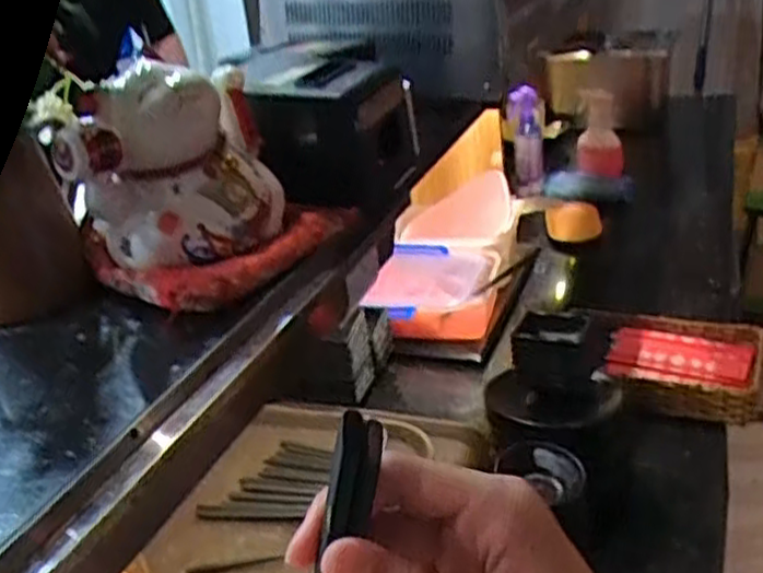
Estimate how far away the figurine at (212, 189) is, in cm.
64.8
